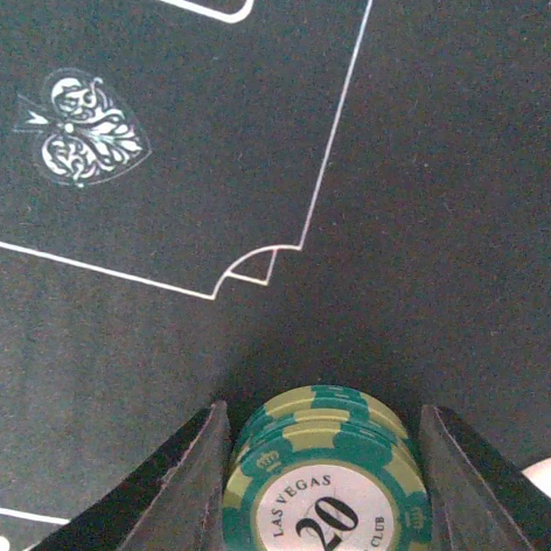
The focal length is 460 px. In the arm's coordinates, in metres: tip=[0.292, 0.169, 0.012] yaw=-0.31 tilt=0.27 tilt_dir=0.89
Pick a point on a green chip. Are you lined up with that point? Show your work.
Green chip: pixel (325, 486)
Going straight down, the gripper lands at: (324, 431)
Error right in the picture: about -0.002 m
Error up in the picture: about -0.002 m
Picture right, in the arm's axes = (cos(yaw), sin(yaw)) = (cos(-0.31), sin(-0.31)) = (0.952, -0.305)
Picture up, in the arm's axes = (-sin(yaw), cos(yaw)) = (0.305, 0.952)
Move = error right * picture right + error up * picture up = -0.002 * (0.952, -0.305) + (-0.002) * (0.305, 0.952) = (-0.003, -0.001) m
Target = tip + move = (0.292, 0.169) + (-0.003, -0.001) = (0.289, 0.168) m
Length of the move = sqrt((-0.003)^2 + (-0.001)^2) = 0.003 m
Lined up (within 0.02 m)? 0.003 < 0.02, so yes
